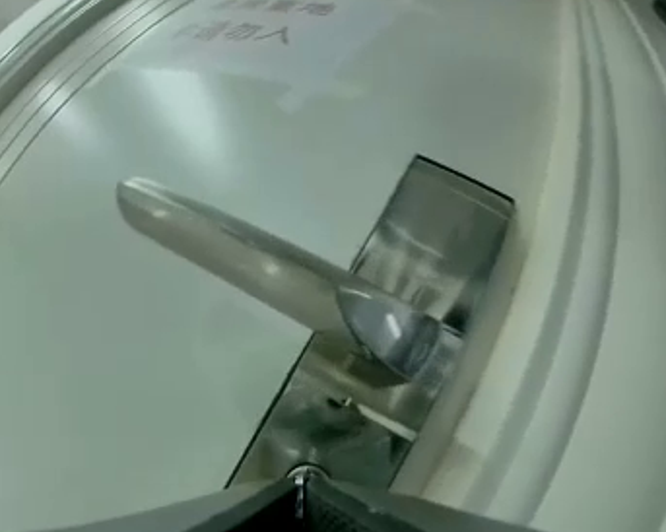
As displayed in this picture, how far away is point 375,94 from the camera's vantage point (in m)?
0.24

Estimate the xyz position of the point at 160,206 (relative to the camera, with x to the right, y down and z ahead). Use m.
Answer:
(-0.065, -0.025, 0.104)

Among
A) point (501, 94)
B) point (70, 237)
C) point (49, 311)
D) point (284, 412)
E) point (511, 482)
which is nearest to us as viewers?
point (511, 482)

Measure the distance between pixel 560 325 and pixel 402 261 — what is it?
0.09 m

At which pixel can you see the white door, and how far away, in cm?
[53, 412], 12.8 cm

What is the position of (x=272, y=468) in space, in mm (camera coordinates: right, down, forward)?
(-27, 93, 112)

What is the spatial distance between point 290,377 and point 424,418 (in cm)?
6.8

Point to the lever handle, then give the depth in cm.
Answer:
(247, 265), 9.9 cm

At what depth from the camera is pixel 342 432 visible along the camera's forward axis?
4.68 inches

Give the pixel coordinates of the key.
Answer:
(299, 478)

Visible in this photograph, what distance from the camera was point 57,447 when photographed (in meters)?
0.12

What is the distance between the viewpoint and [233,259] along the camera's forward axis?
10.0cm

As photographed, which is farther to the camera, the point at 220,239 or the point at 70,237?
the point at 70,237

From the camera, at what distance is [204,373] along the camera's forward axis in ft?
0.46

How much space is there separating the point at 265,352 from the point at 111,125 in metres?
0.30

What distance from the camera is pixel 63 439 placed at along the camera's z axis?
4.72 inches

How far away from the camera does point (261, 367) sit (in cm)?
14.1

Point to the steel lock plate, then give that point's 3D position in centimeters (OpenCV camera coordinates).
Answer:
(333,412), at (0.1, 6.7, 12.4)

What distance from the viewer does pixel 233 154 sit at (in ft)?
0.69

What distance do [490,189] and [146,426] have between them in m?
0.26

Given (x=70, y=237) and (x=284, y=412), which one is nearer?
(x=284, y=412)
